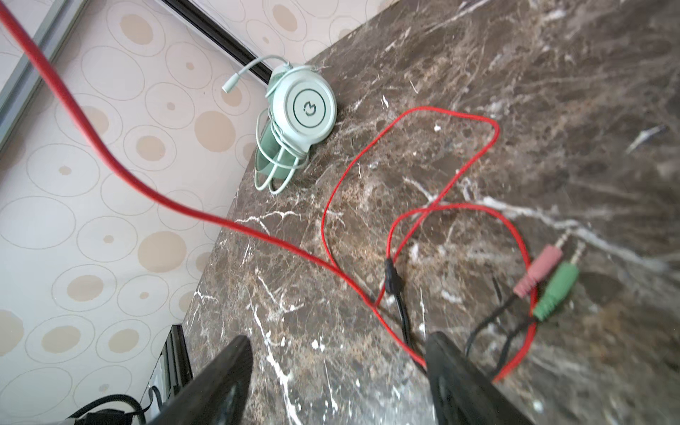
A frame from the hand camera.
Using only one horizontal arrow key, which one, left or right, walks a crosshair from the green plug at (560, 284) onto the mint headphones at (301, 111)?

Left.

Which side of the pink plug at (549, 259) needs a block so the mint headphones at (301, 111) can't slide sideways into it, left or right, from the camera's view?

Left.

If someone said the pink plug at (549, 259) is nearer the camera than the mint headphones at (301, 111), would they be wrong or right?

Right.

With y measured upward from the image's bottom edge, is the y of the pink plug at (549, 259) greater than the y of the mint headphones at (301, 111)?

No.

